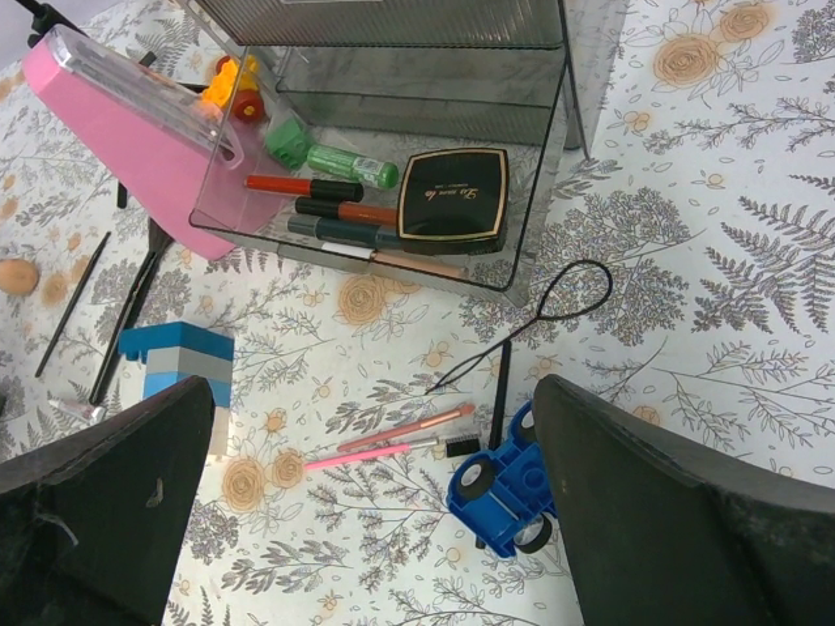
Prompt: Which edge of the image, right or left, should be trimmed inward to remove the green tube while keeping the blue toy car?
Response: left

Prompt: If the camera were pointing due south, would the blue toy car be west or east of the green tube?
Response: west

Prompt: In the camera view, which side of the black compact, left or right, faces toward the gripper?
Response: left

